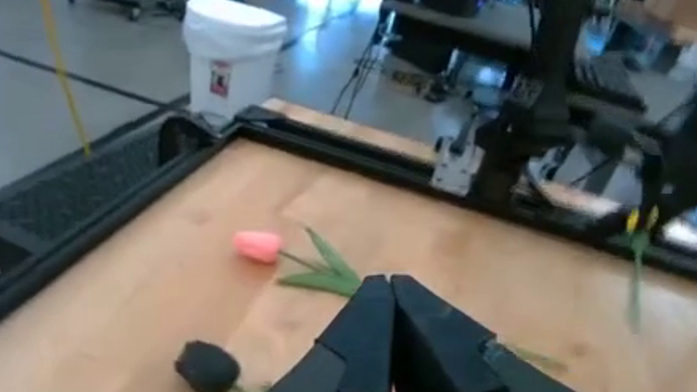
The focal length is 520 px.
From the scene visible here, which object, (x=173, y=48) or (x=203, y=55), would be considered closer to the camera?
(x=203, y=55)

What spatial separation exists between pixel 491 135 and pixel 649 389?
0.34 m

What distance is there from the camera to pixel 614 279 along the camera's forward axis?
2.127 feet

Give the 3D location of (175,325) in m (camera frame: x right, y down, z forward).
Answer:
(-0.145, 0.108, 0.426)

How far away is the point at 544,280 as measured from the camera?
613 millimetres

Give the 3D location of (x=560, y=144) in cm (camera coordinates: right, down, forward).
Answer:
(25.6, -6.1, 63.1)

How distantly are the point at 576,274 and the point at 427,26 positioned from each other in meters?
0.74

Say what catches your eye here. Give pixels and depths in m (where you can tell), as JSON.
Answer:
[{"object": "white bucket", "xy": [232, 44], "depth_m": 2.354}, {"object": "yellow tulip", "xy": [638, 247]}]

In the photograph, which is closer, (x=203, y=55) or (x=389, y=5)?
(x=389, y=5)

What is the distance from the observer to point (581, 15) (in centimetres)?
59.3

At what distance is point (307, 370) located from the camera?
0.216ft

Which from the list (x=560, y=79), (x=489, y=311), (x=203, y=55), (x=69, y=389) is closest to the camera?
(x=69, y=389)

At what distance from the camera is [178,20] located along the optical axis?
14.505 ft

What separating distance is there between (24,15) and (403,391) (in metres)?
4.54

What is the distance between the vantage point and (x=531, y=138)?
2.078 ft

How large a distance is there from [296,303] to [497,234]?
0.32 metres

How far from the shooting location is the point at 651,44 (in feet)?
7.50

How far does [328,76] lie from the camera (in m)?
3.83
